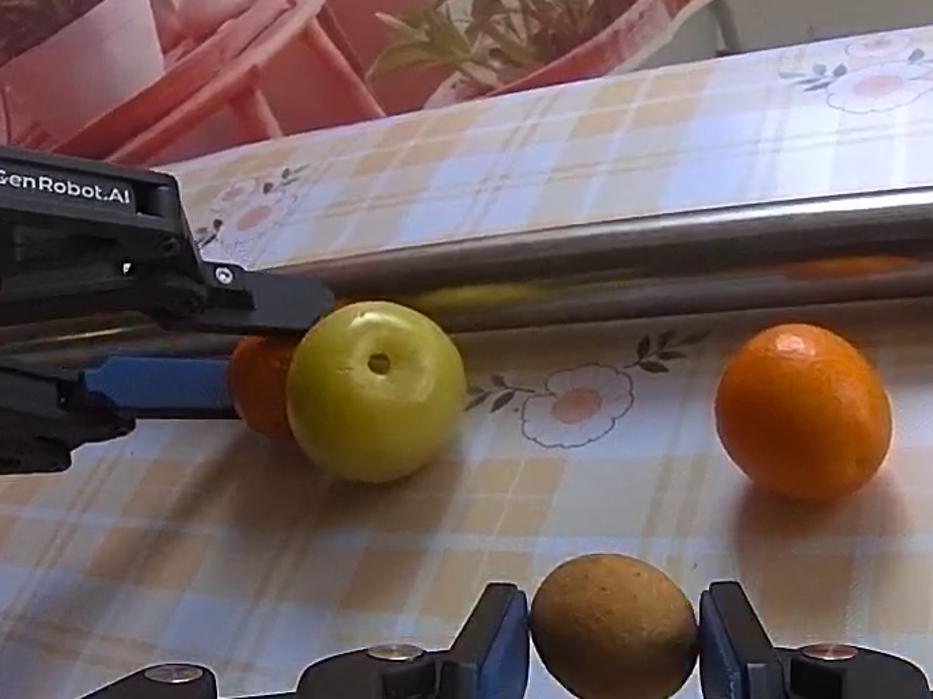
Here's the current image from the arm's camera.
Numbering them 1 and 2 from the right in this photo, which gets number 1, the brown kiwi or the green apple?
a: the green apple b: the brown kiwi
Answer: b
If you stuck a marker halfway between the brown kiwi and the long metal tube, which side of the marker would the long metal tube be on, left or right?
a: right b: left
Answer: a
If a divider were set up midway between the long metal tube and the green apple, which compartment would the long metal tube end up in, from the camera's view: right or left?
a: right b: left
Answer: a
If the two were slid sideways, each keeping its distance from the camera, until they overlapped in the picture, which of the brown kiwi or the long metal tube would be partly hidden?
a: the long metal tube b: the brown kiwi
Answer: a
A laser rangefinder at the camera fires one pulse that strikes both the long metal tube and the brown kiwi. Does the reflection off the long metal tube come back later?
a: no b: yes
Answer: b
